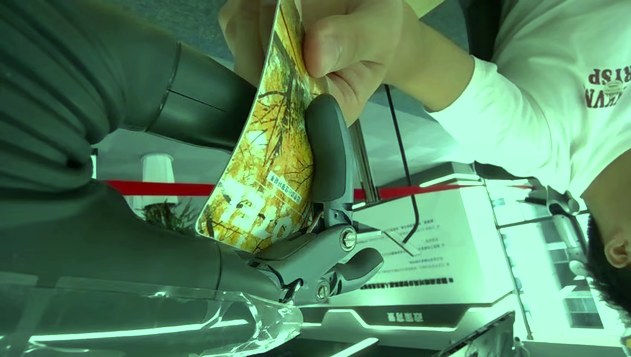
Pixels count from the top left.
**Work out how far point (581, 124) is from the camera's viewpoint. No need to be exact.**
59cm

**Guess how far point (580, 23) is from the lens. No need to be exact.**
57cm

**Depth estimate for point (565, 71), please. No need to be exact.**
58cm

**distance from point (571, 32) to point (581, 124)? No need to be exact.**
16cm

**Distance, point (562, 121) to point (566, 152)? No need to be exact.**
6cm

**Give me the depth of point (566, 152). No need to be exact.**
60cm

